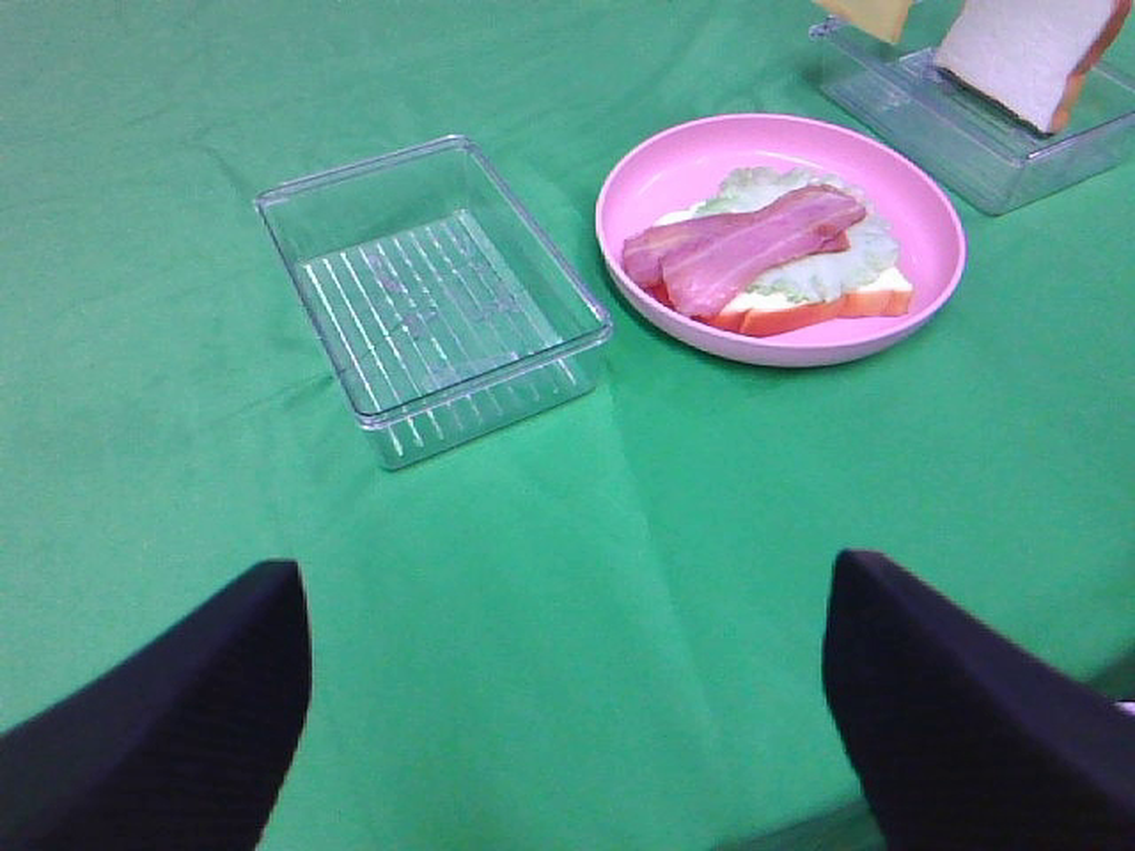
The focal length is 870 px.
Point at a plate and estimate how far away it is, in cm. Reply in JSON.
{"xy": [676, 169], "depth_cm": 57.3}
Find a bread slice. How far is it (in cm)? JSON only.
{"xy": [1025, 54], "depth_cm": 61.0}
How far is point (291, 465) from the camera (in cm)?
43.8
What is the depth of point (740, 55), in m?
0.694
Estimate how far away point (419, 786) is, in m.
0.339
